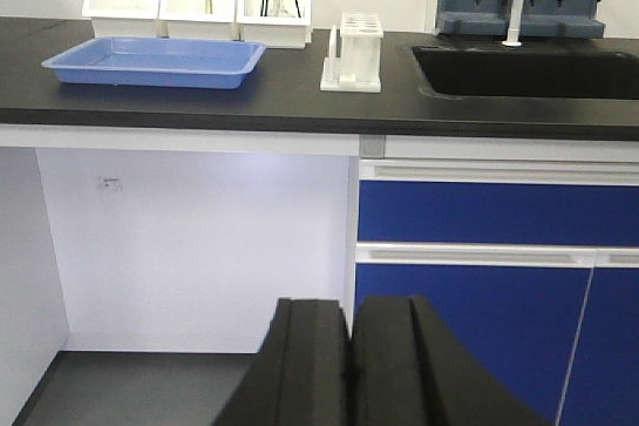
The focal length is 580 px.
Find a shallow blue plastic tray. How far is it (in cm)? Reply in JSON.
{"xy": [160, 59], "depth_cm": 111.0}
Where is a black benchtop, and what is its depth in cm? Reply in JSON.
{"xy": [280, 97], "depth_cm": 90.3}
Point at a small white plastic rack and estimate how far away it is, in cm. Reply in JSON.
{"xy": [353, 71], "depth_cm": 96.7}
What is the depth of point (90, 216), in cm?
129.6
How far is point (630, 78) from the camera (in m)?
1.288
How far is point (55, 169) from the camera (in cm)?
125.1
